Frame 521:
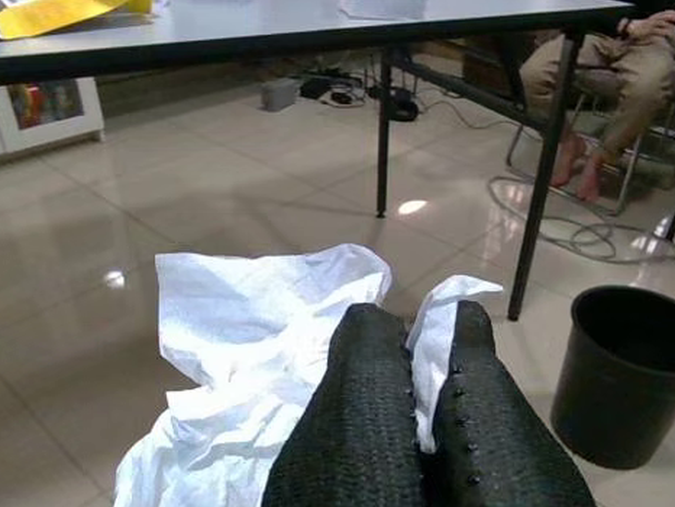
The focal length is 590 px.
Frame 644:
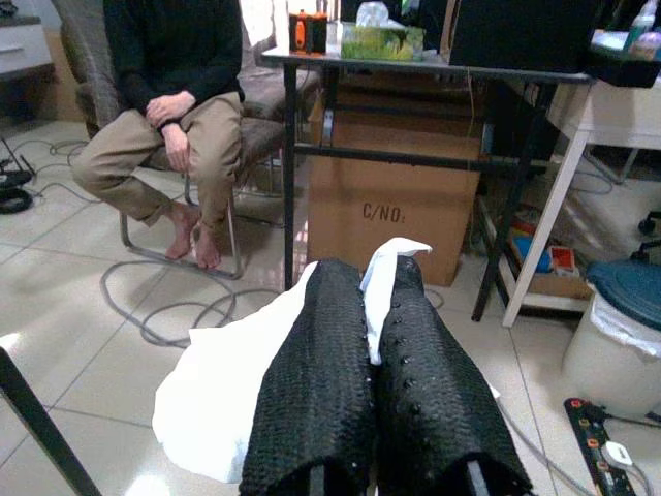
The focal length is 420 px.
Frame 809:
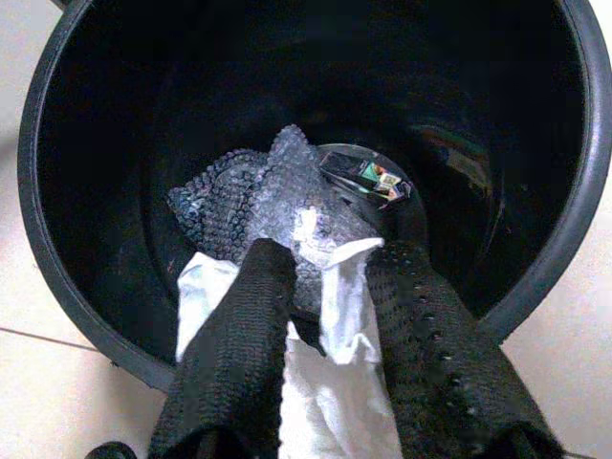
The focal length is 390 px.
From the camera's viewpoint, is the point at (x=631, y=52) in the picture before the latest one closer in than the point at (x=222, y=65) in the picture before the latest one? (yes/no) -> Yes
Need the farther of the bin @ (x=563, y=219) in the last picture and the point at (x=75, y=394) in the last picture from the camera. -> The point at (x=75, y=394) in the last picture sits farther back.
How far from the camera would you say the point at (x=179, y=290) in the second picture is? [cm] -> 125.2 cm from the camera.
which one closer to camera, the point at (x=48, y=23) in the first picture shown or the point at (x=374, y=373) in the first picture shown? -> The point at (x=374, y=373) in the first picture shown is in front.
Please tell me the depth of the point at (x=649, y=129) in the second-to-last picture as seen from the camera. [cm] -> The camera is 89.1 cm from the point at (x=649, y=129) in the second-to-last picture.
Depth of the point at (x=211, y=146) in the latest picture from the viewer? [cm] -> Looks like 31.6 cm.
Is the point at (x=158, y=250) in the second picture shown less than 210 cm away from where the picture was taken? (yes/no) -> Yes
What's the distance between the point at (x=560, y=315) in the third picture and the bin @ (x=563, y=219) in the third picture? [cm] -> roughly 25.0 cm
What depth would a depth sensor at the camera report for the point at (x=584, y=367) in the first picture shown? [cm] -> I'd say 91.4 cm.
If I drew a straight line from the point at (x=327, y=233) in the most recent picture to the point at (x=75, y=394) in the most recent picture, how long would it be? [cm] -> Around 29.9 cm.
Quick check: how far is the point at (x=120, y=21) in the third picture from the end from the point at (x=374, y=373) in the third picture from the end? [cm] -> Roughly 83.5 cm in a straight line.
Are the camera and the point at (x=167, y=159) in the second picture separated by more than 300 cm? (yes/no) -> No
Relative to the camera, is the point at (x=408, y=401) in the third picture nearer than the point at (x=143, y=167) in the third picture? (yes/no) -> Yes
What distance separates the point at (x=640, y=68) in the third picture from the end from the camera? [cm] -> Looks like 159.4 cm.
